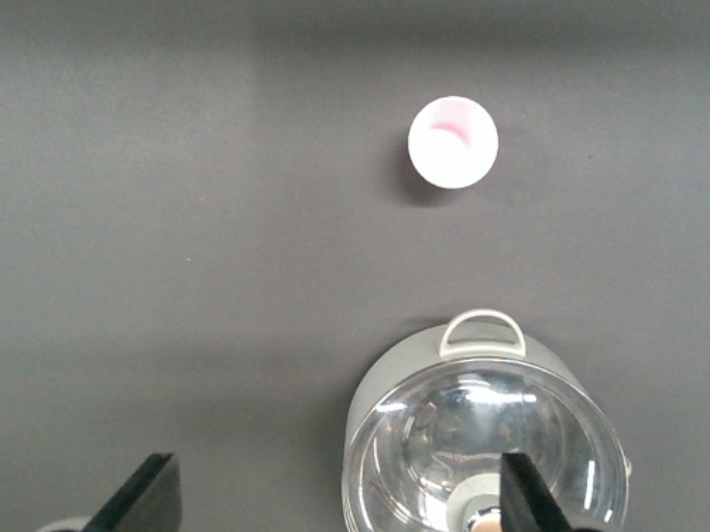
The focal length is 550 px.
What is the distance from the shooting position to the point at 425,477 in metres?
0.563

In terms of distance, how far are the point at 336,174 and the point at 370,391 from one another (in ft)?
0.719

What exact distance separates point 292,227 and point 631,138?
1.154ft

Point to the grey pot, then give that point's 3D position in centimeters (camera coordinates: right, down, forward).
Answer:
[486,483], at (10.2, 16.9, 41.7)

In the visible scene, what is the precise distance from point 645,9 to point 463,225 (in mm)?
270

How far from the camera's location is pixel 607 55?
0.531 metres

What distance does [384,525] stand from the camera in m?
0.490

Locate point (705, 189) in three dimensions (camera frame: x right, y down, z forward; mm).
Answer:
(353, -77, 541)

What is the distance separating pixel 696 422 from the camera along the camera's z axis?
0.569 meters

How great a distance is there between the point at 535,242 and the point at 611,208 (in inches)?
3.28

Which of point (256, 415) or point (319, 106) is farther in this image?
point (256, 415)

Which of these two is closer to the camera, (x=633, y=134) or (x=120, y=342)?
(x=633, y=134)

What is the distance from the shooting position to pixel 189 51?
1.807 ft

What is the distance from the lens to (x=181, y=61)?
55.2cm

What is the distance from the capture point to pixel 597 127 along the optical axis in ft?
1.771

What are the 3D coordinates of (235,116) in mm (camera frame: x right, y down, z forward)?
(-121, -150, 556)

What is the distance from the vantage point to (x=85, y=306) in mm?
588

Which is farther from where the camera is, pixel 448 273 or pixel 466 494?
pixel 448 273
